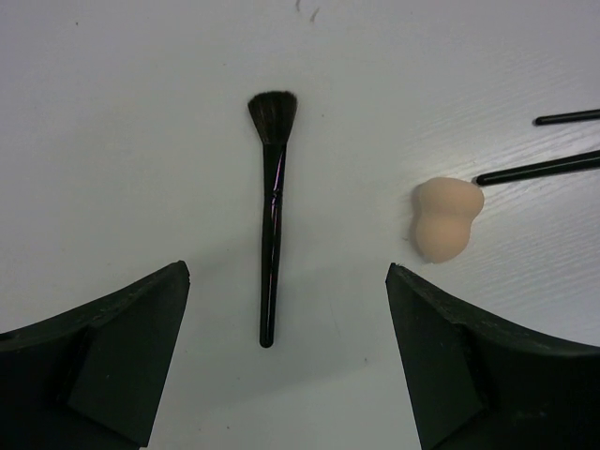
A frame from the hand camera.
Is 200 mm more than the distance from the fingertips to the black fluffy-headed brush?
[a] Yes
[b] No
a

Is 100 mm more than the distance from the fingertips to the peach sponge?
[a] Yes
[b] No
b

